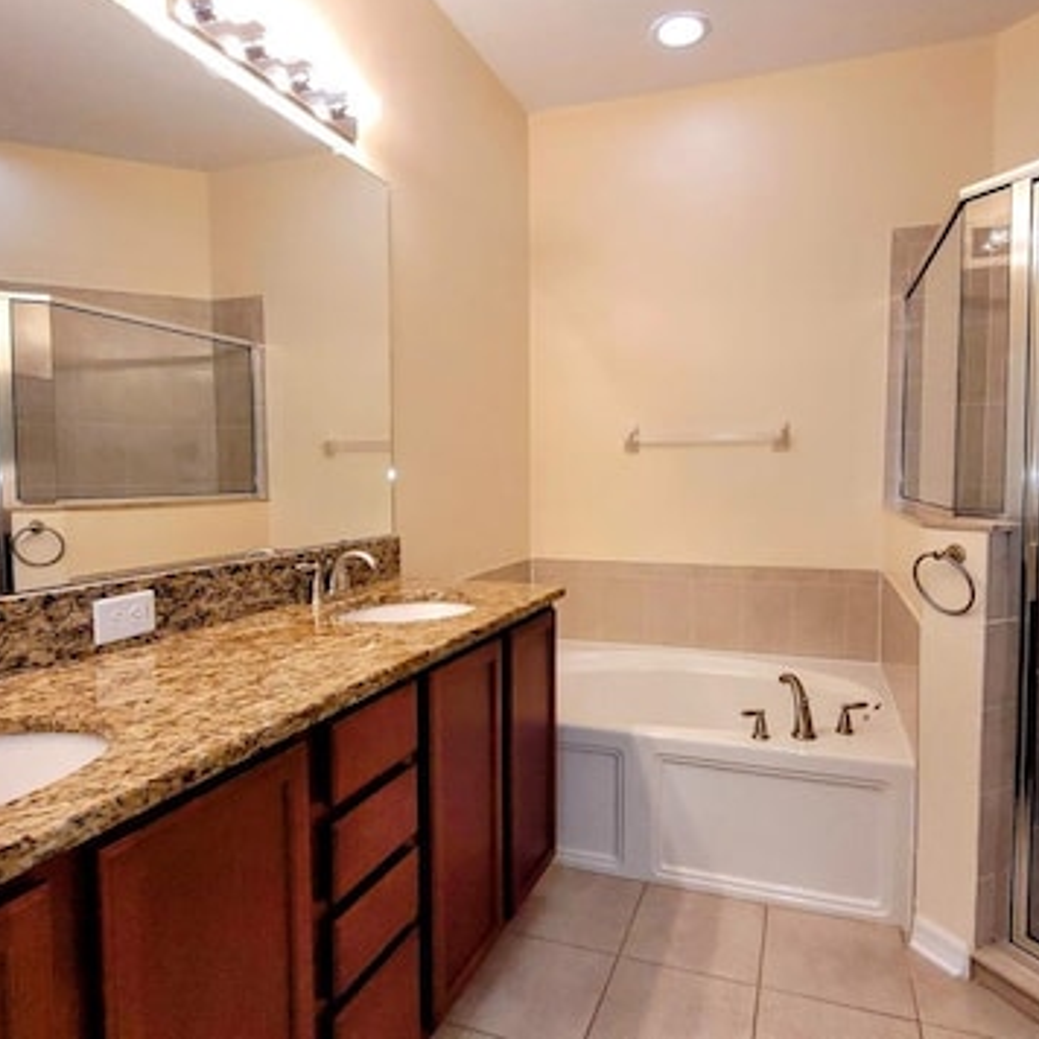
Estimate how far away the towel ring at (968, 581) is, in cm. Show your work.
Edges: (950, 543), (950, 617)
Actual size ≈ 18.4 cm
Size in the image = 617 - 543 = 74 px
Focal length ≈ 730 px
Depth = focal length * actual size / size in the image = 730 * 18.4 / 74 = 181.5 cm
